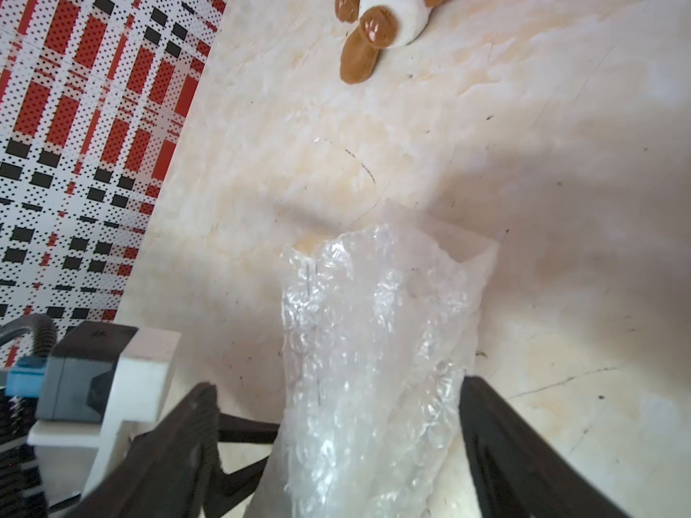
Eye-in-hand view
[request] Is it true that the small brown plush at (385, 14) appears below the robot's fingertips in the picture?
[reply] No.
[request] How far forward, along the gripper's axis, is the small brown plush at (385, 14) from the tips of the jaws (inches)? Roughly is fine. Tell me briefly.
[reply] The small brown plush at (385, 14): 8 inches.
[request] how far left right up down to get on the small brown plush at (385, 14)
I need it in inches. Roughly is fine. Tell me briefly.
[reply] 1 inch to the right and 4 inches up should do it.
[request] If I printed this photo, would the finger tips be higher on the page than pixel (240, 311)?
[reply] No.
